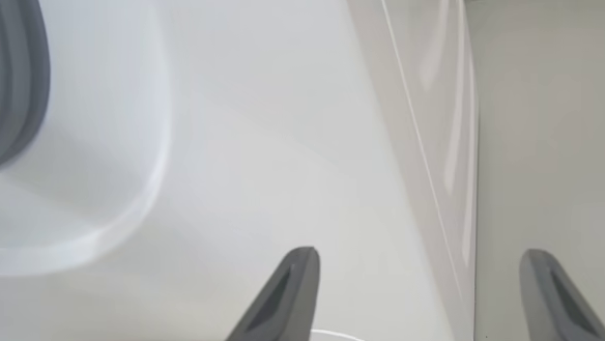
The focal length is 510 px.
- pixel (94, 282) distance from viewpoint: 0.39m
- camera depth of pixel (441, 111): 0.37m
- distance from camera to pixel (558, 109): 0.64m
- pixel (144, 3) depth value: 0.23m
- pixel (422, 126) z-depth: 0.29m
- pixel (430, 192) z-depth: 0.30m
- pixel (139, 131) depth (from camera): 0.30m
